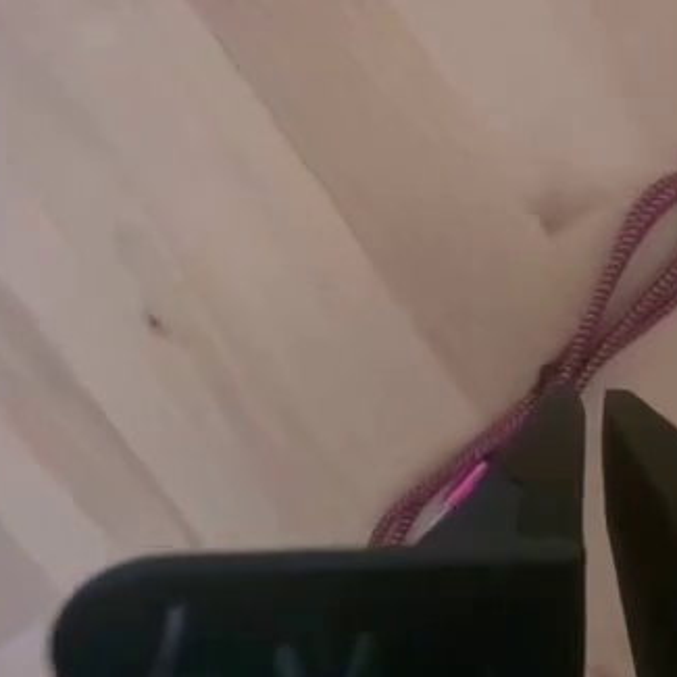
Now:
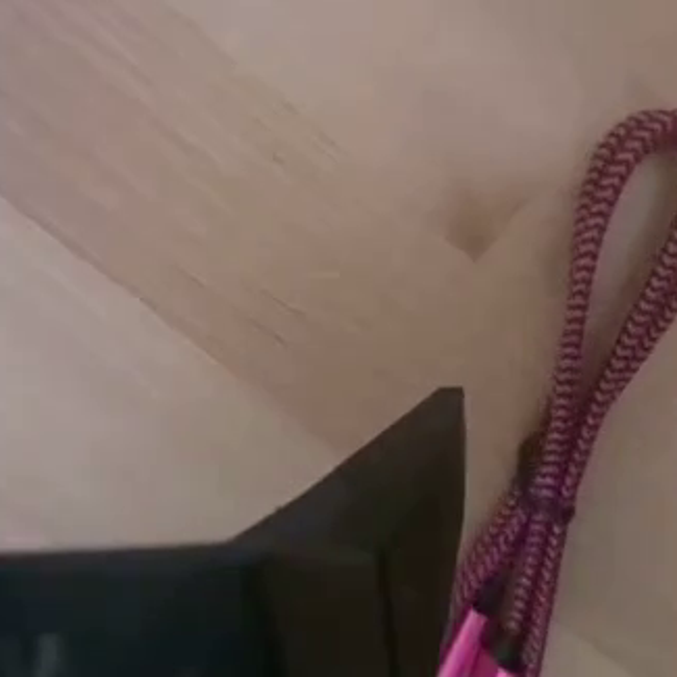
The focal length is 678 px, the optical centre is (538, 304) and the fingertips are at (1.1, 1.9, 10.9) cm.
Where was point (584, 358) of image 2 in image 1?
[600, 321]
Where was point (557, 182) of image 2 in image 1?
[615, 200]
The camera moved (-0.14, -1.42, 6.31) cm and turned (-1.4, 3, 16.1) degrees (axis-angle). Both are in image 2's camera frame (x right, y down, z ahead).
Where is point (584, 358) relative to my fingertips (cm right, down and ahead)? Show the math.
Match in image 1: (600, 321)
Lens distortion: small
Without the rotation = (600, 321) rotated by (1.4, -3, -16.1) degrees = (565, 292)
Shift in y = 292 - 358 = -66 px
Pixels from centre = 292 - 304 = -12 px
Depth = (focal length · move down - pixels from centre · move ahead) / shift = (678 · (-1.42) - (-12) · 6.31) / (-66) = (-962.76 - (-75.72)) / (-66) = -887.04 / (-66) = 13.4 cm
Right of the camera = (x - centre x) · depth / focal length = (584 - 538) · 13.4 / 678 = 0.9 cm
Down from the camera = (y - centre y) · depth / focal length = (358 - 304) · 13.4 / 678 = 1.1 cm
Offset = (right, down, depth) - fingertips = (0.9, 1.1, 13.4) - (1.1, 1.9, 10.9) = (-0.2, -0.8, 2.5) cm
Between the fingers? no
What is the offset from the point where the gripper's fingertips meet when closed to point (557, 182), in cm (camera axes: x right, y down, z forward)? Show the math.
Match in image 1: (615, 200)
Lens distortion: small
Without the rotation = (615, 200) rotated by (1.4, -3, -16.1) degrees = (546, 171)
Shift in x = 546 - 557 = -11 px
Pixels from centre = 546 - 538 = 8 px
Depth = (focal length · move right - pixels from centre · move ahead) / shift = (678 · (-0.14) - 8 · 6.31) / (-11) = (-94.92 - 50.48) / (-11) = -145.4 / (-11) = 13.2 cm
Right of the camera = (x - centre x) · depth / focal length = (557 - 538) · 13.2 / 678 = 0.4 cm
Down from the camera = (y - centre y) · depth / focal length = (182 - 304) · 13.2 / 678 = -2.4 cm
Offset = (right, down, depth) - fingertips = (0.4, -2.4, 13.2) - (1.1, 1.9, 10.9) = (-0.7, -4.3, 2.3) cm
Between the fingers? no
